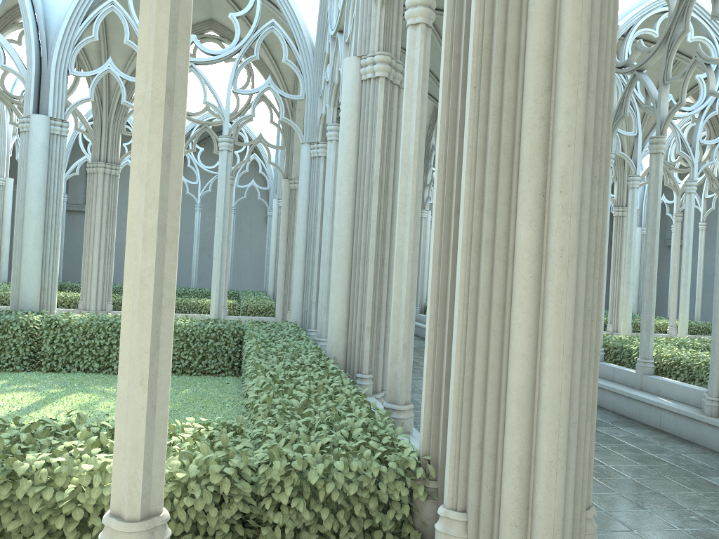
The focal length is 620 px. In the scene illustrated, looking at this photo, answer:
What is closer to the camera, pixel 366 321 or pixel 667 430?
pixel 366 321

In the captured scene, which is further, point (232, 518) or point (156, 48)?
point (232, 518)

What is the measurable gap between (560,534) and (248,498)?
141 cm

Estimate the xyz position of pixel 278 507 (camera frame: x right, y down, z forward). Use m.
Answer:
(-0.42, 1.23, 3.23)

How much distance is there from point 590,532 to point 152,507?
1911 millimetres

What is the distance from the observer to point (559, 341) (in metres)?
2.53

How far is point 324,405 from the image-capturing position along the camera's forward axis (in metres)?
4.24

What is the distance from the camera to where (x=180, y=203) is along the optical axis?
2537 millimetres

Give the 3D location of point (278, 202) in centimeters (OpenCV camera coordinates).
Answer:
(-261, -216, 2004)

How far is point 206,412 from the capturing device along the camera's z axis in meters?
7.37

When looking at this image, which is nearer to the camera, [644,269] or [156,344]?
[156,344]

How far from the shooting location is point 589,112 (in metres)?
2.65

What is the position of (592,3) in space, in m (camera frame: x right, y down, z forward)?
(0.99, -1.13, 2.65)

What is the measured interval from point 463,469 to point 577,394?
23.3 inches

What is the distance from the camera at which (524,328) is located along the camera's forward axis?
2605 mm

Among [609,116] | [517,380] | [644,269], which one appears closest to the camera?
[517,380]

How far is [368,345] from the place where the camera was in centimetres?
629

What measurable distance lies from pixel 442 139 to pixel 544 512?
1.80 m

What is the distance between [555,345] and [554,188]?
0.64 m

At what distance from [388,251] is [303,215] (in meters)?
4.68

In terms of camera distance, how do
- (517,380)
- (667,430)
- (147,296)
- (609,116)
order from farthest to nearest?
(667,430), (609,116), (517,380), (147,296)

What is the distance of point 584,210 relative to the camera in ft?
8.69

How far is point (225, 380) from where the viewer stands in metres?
9.41
